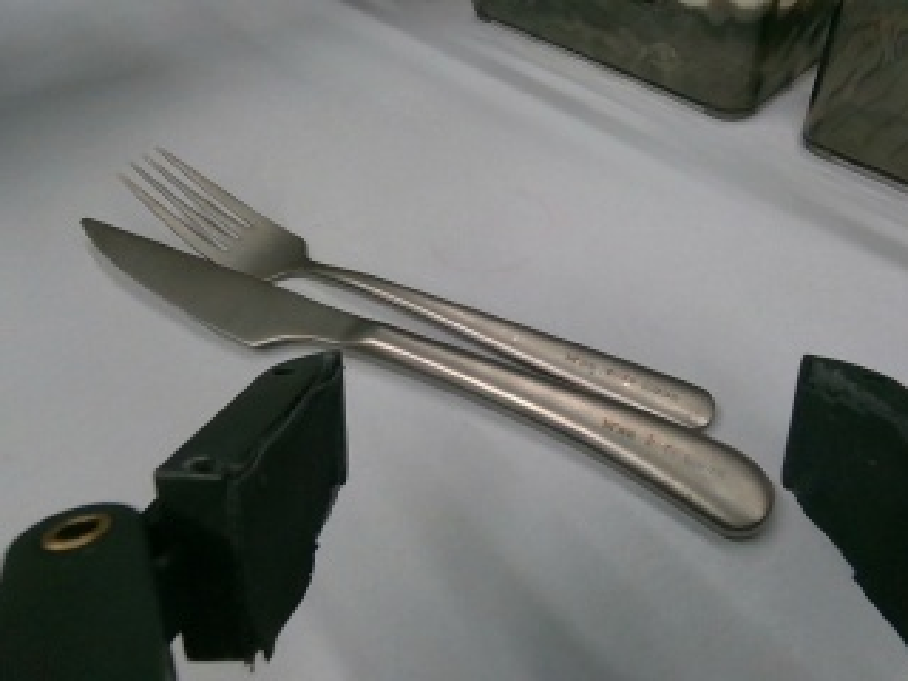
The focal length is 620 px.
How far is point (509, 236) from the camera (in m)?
0.192
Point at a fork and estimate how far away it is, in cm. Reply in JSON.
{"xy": [222, 228], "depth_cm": 20.9}
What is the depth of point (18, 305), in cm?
20.1
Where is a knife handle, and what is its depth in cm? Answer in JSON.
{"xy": [702, 475], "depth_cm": 13.3}
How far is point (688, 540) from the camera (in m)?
0.127
